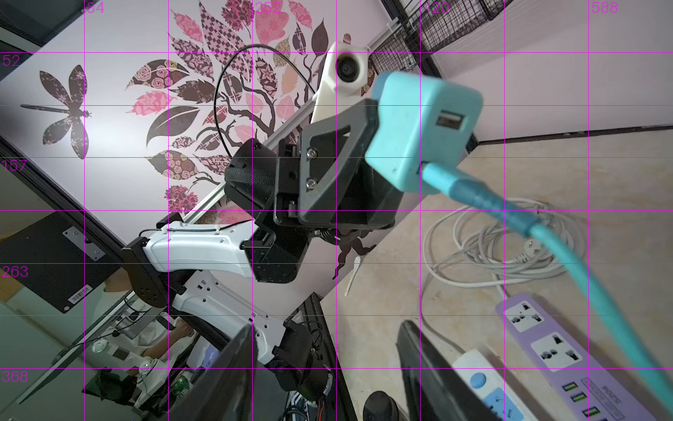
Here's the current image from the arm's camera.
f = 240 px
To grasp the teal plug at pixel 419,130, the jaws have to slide right.
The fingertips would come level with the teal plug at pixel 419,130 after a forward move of 0.025 meters.
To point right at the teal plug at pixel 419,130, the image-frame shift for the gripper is up.
